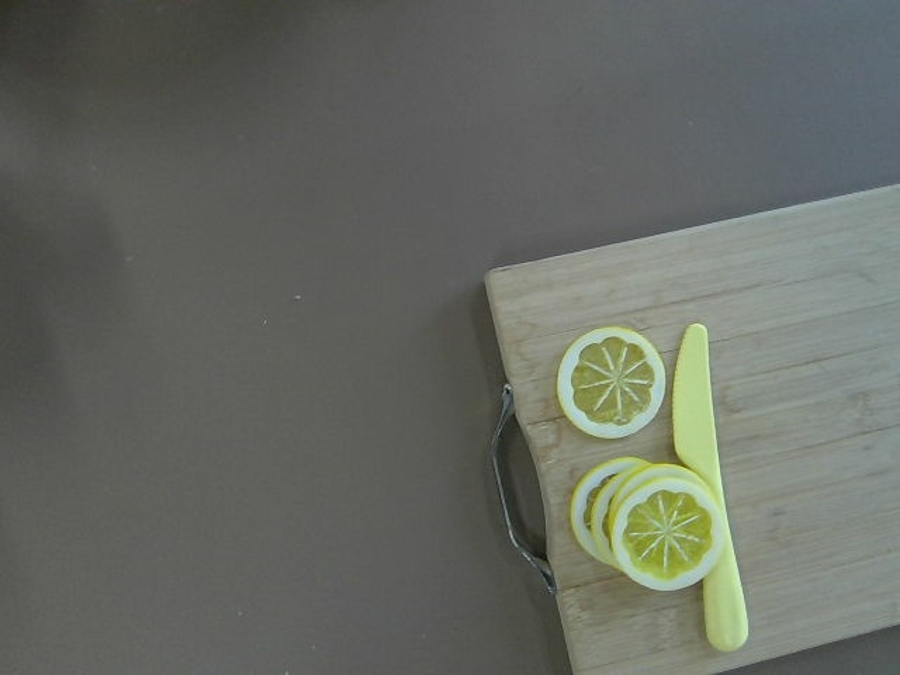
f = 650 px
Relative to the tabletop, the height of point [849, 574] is 17 millimetres.
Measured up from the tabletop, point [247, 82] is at 0 millimetres.
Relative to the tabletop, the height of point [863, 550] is 17 millimetres.
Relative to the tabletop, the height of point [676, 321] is 17 millimetres.
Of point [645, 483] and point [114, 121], point [114, 121] is lower.
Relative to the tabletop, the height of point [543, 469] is 17 millimetres.
